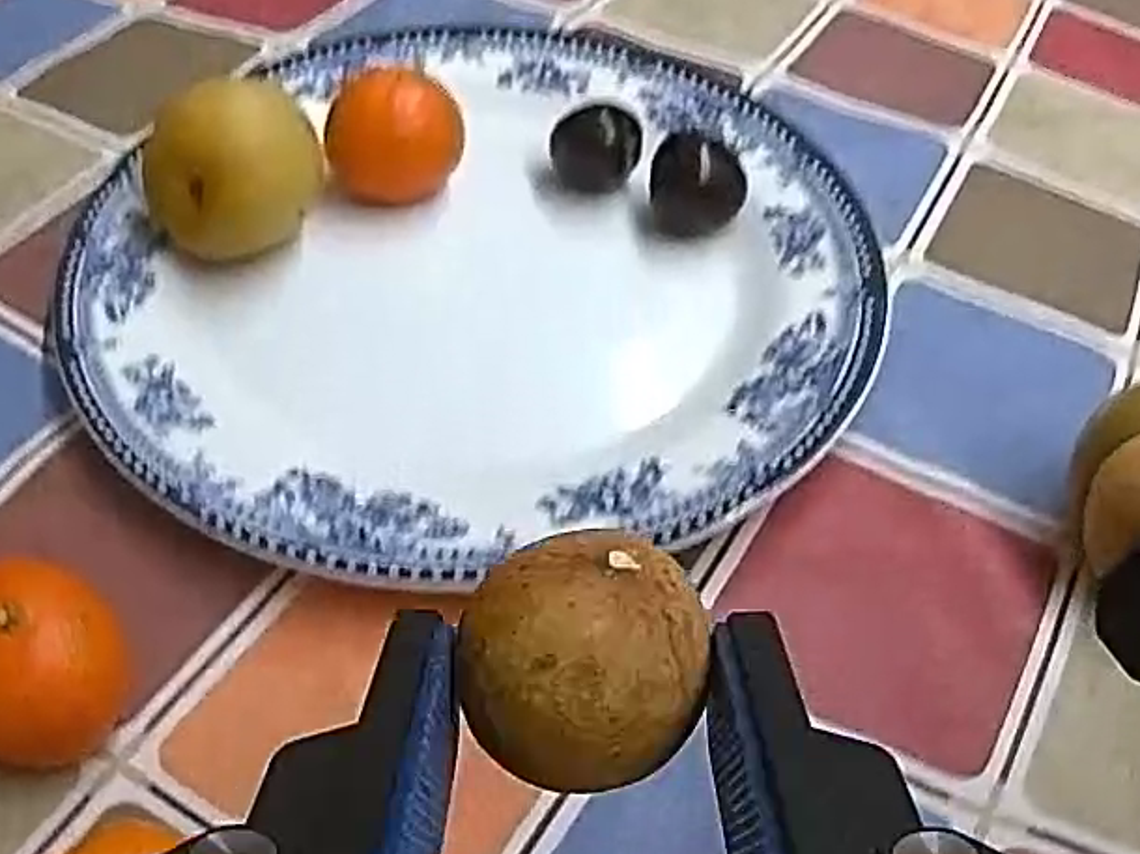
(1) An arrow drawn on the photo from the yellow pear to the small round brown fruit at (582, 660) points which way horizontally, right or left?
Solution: right
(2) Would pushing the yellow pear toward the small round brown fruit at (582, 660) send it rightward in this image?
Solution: yes
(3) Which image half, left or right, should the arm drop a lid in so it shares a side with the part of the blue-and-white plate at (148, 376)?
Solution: left
